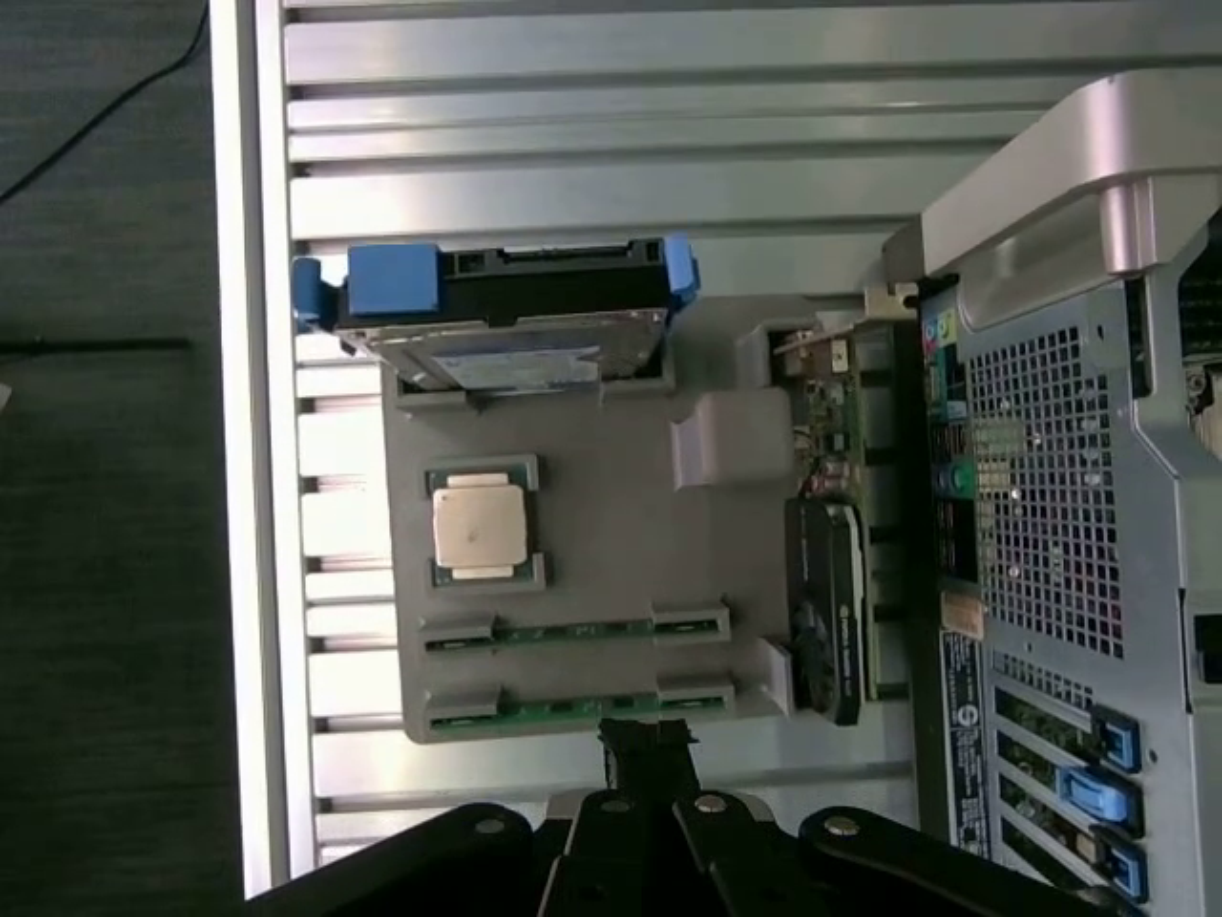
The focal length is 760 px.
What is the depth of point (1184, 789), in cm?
21.5
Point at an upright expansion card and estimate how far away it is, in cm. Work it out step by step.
Location: (831, 574)
Edge pixels: (822, 502), (834, 721)
Span in the image = √((834 - 822)² + (721 - 502)²) = 219 px
Actual span ≈ 9.0 cm
Distance = focal length · actual span / span in the image = 760 · 9.0 / 219 = 31.2 cm
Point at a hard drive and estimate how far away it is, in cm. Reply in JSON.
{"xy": [506, 314], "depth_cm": 22.4}
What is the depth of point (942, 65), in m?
0.390
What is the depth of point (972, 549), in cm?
32.9
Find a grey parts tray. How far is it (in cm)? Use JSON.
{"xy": [611, 478], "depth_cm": 37.1}
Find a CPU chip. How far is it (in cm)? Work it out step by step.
Location: (480, 526)
Edge pixels: (477, 473), (481, 571)
Span in the image = √((481 - 477)² + (571 - 473)²) = 98 px
Actual span ≈ 4.6 cm
Distance = focal length · actual span / span in the image = 760 · 4.6 / 98 = 35.7 cm
